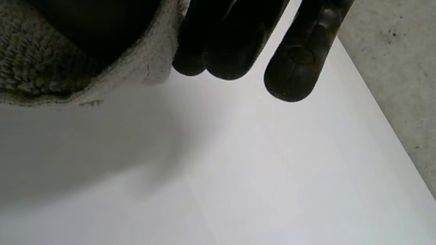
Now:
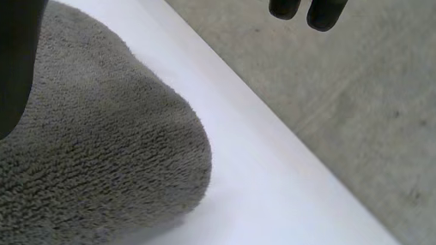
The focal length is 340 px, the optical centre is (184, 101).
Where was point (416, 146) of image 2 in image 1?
out of view
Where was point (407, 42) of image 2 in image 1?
out of view
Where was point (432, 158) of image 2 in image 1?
out of view
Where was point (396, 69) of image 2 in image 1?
out of view
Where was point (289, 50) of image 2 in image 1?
out of view
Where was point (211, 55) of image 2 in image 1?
out of view
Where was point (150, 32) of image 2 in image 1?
out of view
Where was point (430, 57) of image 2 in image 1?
out of view
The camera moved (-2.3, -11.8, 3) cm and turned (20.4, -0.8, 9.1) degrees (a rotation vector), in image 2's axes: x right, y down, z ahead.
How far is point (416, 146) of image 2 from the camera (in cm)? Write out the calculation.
In image 1: out of view, so can't triangulate
Estimated depth ≈ 54.9 cm
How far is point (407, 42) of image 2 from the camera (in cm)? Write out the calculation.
In image 1: out of view, so can't triangulate
Estimated depth ≈ 56.2 cm
